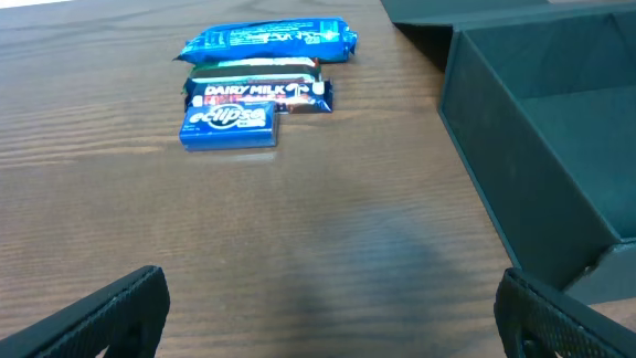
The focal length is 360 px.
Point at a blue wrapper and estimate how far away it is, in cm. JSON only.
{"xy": [317, 38], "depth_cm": 35.3}
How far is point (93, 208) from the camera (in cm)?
27.4
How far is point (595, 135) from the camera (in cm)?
29.3
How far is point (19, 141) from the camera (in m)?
0.33
